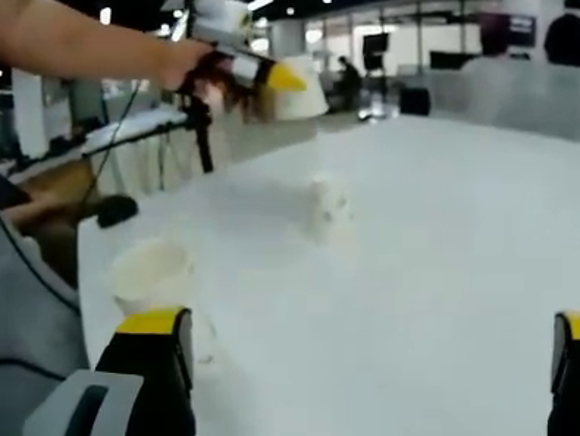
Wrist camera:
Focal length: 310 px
**Question:** If you measured from the camera, how much farther would the surface at (495, 96) be than the counter at pixel (472, 262), in cm? Digits only.
**Answer:** 55.1

**Question:** How far into the scene is the surface at (370, 2), counting from the camera, in cm? Digits only.
**Answer:** 467.3

**Question:** The surface at (329, 242) is how far from the counter at pixel (472, 262), in cm? Digits only.
**Answer:** 18.3

**Question:** Estimate the camera's range to the surface at (326, 358). Use cm. Digits only.
**Answer:** 24.6

**Question:** What is the distance between the surface at (370, 2) and the surface at (372, 291), measured point to point, in cm? Digits only.
**Answer:** 612.0

**Question:** Tell me the distance between the surface at (579, 282) and the surface at (495, 96). Use cm. Digits only.
**Answer:** 92.0

**Question:** The surface at (329, 242) farther than the surface at (579, 282) by, in cm? Digits only.
**Answer:** 18.2

